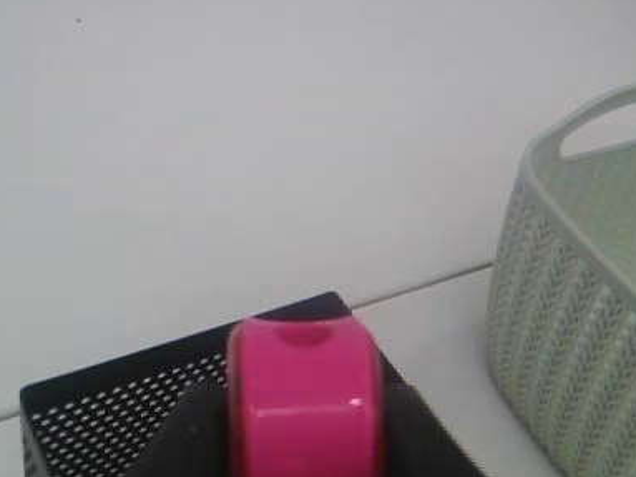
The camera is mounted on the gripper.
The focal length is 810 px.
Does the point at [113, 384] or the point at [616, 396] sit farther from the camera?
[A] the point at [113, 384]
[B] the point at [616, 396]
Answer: [B] the point at [616, 396]
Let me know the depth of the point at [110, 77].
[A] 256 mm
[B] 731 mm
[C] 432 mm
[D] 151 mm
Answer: [C] 432 mm
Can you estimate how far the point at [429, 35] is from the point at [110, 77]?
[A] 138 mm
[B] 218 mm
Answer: [B] 218 mm
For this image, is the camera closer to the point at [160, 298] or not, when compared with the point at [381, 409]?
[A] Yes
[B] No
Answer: [B] No
